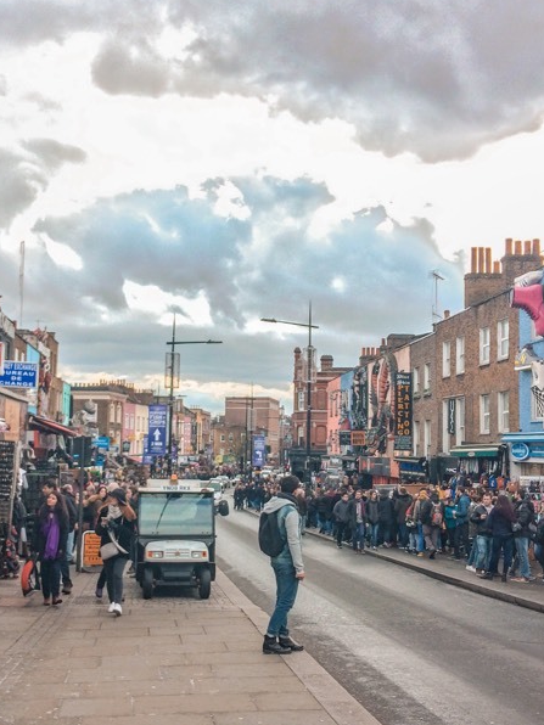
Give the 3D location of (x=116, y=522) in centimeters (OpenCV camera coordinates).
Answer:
(-234, 241, 1292)

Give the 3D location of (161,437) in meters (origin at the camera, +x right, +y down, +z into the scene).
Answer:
(-5.33, 3.61, 41.49)

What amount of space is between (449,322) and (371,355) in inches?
880

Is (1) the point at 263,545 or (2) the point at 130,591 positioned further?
(2) the point at 130,591

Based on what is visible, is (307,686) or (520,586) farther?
(520,586)

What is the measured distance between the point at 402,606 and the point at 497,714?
6.45m

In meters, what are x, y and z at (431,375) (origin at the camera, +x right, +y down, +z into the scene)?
(6.73, 0.55, 36.84)

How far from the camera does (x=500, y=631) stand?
1159cm

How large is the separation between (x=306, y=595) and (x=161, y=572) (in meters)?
2.57

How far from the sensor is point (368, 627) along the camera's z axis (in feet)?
38.5

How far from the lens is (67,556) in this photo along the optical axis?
43.6 feet

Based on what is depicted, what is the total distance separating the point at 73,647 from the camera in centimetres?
939

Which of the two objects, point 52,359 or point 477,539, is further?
point 52,359

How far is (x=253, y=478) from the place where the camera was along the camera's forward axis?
58.6 meters

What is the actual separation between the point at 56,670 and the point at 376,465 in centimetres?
3621

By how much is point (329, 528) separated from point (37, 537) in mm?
20629

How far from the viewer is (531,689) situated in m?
8.32

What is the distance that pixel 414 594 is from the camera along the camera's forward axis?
1533 centimetres

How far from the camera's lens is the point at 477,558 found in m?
17.6

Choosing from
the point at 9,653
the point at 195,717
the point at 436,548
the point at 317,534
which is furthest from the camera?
the point at 317,534

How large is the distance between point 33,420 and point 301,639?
21312 millimetres

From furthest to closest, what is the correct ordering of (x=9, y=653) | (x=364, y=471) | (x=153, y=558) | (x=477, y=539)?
1. (x=364, y=471)
2. (x=477, y=539)
3. (x=153, y=558)
4. (x=9, y=653)

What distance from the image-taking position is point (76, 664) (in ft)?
27.8
